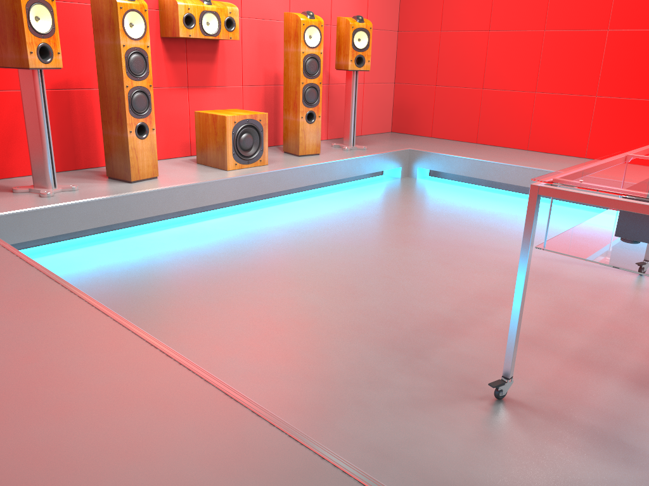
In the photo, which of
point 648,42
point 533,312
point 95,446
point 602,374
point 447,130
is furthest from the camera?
point 447,130

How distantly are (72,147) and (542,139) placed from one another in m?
3.74

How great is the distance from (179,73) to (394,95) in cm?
258

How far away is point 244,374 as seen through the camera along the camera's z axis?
182 centimetres

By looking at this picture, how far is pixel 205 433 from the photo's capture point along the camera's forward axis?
3.77 feet

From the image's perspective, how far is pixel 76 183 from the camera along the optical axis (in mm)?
3239

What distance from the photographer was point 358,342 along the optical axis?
2.05 meters

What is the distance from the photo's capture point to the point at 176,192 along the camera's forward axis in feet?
10.7

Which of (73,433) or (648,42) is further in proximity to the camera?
(648,42)

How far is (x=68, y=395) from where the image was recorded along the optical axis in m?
1.26

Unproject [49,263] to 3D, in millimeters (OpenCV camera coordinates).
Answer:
(-1329, 99, 2713)

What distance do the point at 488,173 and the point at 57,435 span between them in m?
3.89

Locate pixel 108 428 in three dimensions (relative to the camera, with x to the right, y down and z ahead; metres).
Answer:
(-0.44, 0.38, 1.15)

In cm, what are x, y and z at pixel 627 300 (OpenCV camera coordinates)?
(135, 26, 250)

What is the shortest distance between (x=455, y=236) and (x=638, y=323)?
3.96 ft

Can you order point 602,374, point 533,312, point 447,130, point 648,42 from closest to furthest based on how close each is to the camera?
point 602,374
point 533,312
point 648,42
point 447,130

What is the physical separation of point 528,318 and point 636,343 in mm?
390

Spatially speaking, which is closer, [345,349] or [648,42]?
[345,349]

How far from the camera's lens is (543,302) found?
245 cm

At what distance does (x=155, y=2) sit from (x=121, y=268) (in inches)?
79.3

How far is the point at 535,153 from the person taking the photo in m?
4.85

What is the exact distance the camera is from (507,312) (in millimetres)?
2336

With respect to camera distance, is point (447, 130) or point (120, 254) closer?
point (120, 254)
